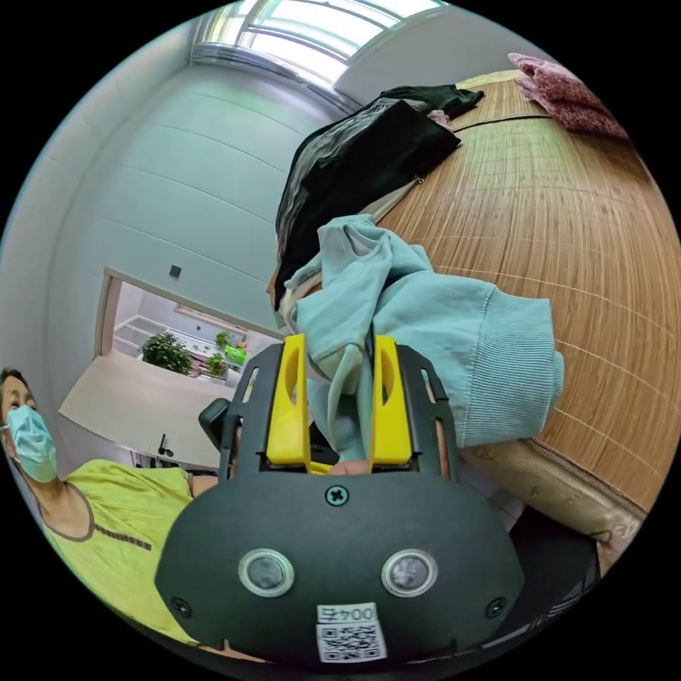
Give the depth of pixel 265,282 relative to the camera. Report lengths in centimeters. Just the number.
193.2
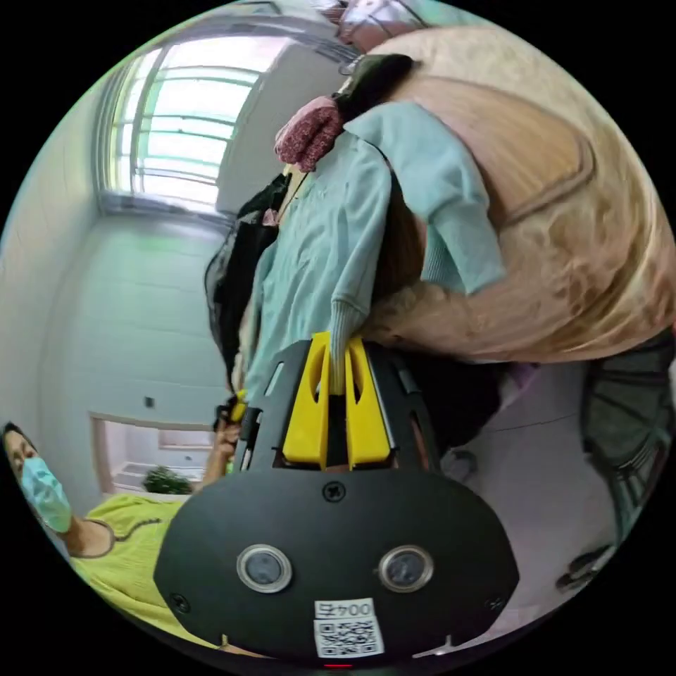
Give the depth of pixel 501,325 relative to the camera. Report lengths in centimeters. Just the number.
15.5
